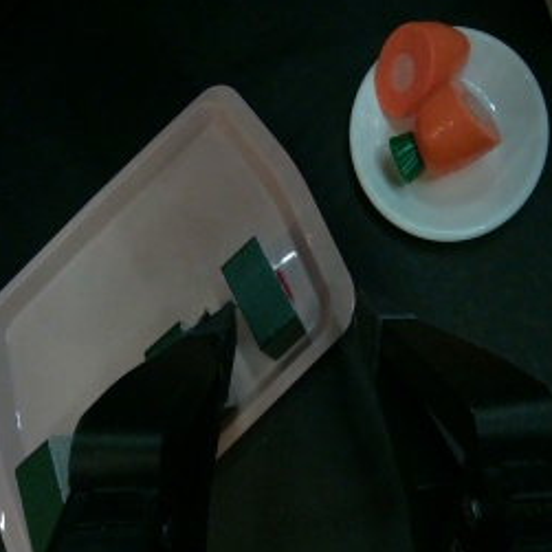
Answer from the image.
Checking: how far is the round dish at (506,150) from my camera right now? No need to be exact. About 18 cm
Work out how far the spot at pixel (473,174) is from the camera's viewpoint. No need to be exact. About 19 cm
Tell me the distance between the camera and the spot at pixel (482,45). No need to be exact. About 19 cm
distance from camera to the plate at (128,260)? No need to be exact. About 23 cm
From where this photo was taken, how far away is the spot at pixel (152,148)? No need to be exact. About 23 cm
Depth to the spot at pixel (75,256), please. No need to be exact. About 24 cm
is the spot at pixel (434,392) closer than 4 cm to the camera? No
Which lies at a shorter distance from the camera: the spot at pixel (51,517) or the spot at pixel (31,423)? The spot at pixel (51,517)
